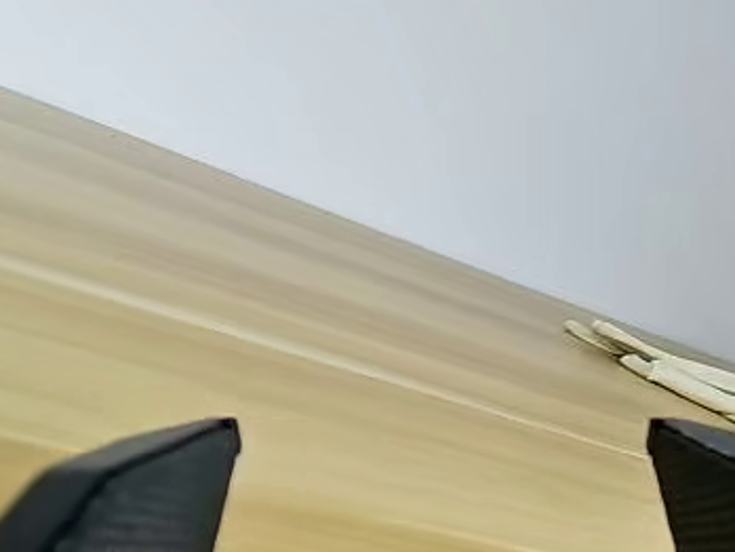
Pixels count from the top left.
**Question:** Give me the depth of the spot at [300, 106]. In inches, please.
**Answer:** About 24 in.

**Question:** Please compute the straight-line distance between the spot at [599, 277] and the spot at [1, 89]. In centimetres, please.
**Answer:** About 59 cm.

